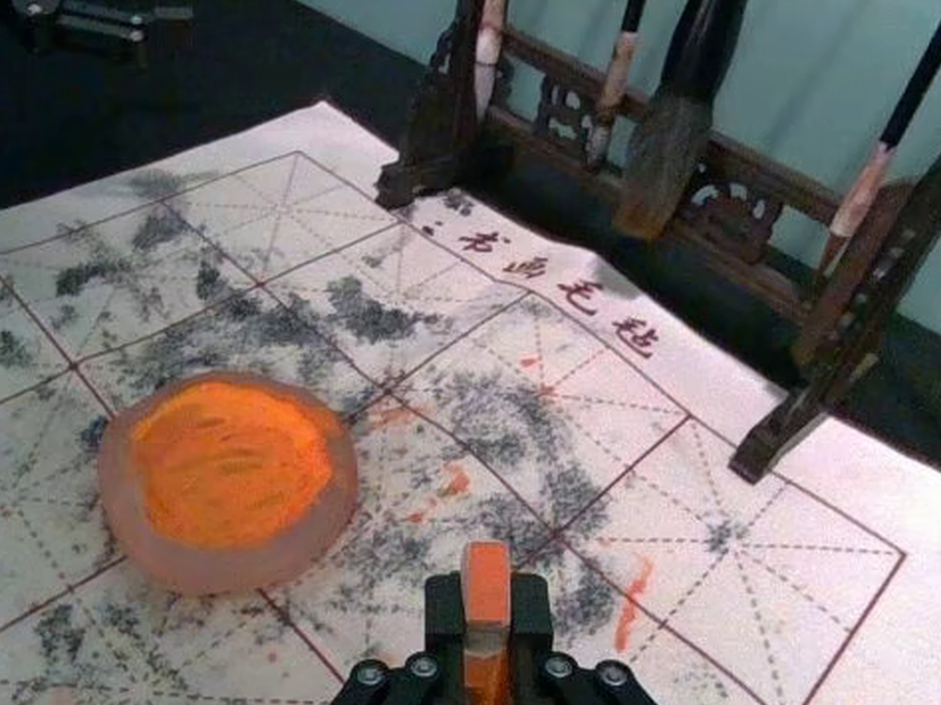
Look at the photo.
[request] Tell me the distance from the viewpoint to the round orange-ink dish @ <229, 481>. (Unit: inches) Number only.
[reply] 11.5
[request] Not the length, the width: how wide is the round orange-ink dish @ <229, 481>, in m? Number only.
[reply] 0.093
